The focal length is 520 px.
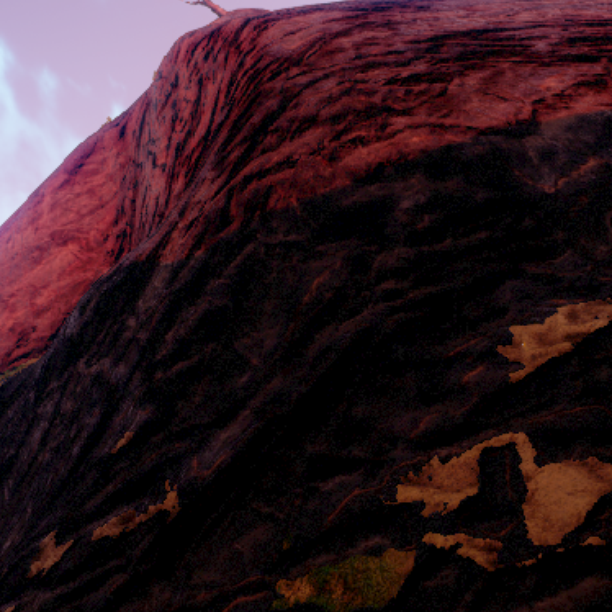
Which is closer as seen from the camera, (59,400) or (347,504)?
(347,504)

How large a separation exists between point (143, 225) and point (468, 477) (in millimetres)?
10362

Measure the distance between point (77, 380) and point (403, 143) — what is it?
14.7 ft

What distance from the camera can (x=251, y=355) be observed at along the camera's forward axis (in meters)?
3.92

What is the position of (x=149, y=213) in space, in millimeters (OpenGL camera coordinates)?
(-3158, 1863, -10657)

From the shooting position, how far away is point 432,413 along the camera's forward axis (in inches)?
96.0

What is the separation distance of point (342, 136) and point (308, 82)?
1530 millimetres

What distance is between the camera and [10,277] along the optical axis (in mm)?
14334

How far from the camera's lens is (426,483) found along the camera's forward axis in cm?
210

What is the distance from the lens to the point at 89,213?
14097mm

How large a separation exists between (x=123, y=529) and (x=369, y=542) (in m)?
1.83

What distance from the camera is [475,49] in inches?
235

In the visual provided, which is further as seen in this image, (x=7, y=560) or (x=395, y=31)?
(x=395, y=31)

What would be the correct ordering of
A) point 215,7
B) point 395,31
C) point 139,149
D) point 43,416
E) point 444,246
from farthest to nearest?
1. point 215,7
2. point 139,149
3. point 395,31
4. point 43,416
5. point 444,246

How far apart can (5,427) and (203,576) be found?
668 centimetres

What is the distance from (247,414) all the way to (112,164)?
1298cm

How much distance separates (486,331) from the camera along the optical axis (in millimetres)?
2821

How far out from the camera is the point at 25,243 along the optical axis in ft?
48.1

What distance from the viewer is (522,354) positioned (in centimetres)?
251

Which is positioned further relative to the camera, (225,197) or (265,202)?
(225,197)

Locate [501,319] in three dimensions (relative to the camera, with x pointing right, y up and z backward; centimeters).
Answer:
(107, -8, -287)

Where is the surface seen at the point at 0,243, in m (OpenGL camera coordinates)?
(-8.88, 1.82, -15.34)

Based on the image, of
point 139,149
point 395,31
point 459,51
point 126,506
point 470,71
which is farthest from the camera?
point 139,149
